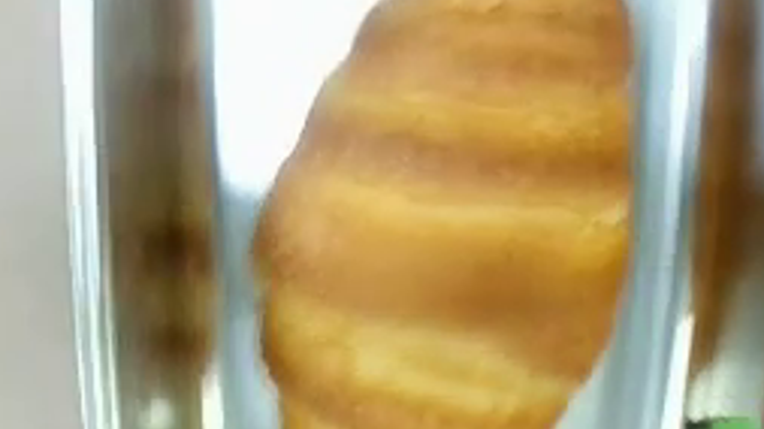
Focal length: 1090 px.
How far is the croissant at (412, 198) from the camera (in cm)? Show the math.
True span ≈ 6.3 cm
Opposite edges: (297, 141), (618, 302)
Span in pixels = √((618 − 297)² + (302 − 141)²) = 359 px
Depth = focal length × true span ÷ span in pixels = 1090 × 6.3 ÷ 359 = 19.1 cm
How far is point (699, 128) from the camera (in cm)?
21.7
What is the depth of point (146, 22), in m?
0.188
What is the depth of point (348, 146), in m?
0.183
